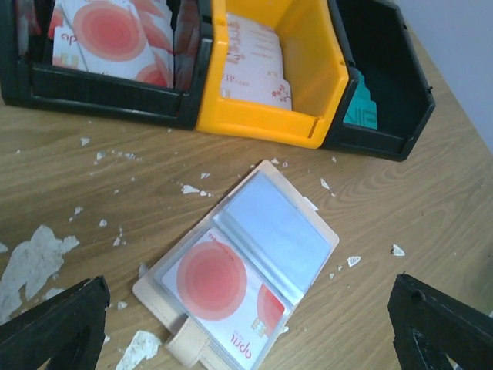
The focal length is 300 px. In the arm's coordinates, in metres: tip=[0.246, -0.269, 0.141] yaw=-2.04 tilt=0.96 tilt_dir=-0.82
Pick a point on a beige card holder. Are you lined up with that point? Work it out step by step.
Beige card holder: pixel (189, 343)
Spot straight below the gripper: (163, 313)
Offset right in the picture ≈ 0.016 m
Offset up in the picture ≈ -0.019 m
Picture right, in the arm's axes = (cos(yaw), sin(yaw)) = (cos(-2.04), sin(-2.04)) = (-0.452, -0.892)
Picture up, in the arm's axes = (-sin(yaw), cos(yaw)) = (0.892, -0.452)
Move = offset right · picture right + offset up · picture up = 0.016 · (-0.452, -0.892) + (-0.019) · (0.892, -0.452) = (-0.024, -0.006) m
Target = tip + move = (0.246, -0.269) + (-0.024, -0.006) = (0.222, -0.275) m
Length of the move = √((-0.024)² + (-0.006)²) = 0.025 m
Lined up (within 0.02 m)? 0.025 ≥ 0.02, so no
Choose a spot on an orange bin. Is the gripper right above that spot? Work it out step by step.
Orange bin: pixel (316, 71)
Spot straight below the gripper: (163, 313)
Offset right in the picture ≈ 0.107 m
Offset up in the picture ≈ 0.205 m
Picture right, in the arm's axes = (cos(yaw), sin(yaw)) = (cos(-2.04), sin(-2.04)) = (-0.452, -0.892)
Picture up, in the arm's axes = (-sin(yaw), cos(yaw)) = (0.892, -0.452)
Move = offset right · picture right + offset up · picture up = 0.107 · (-0.452, -0.892) + 0.205 · (0.892, -0.452) = (0.134, -0.188) m
Target = tip + move = (0.246, -0.269) + (0.134, -0.188) = (0.380, -0.457) m
Length of the move = √(0.134² + (-0.188)²) = 0.231 m
Lined up (within 0.02 m)? 0.231 ≥ 0.02, so no
